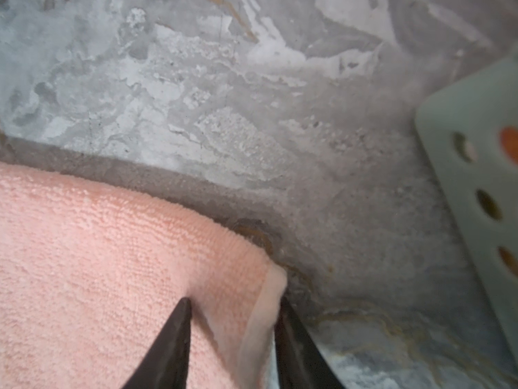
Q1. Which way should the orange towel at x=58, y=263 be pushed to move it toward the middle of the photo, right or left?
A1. right

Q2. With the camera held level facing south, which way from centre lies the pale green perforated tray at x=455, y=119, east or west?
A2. west

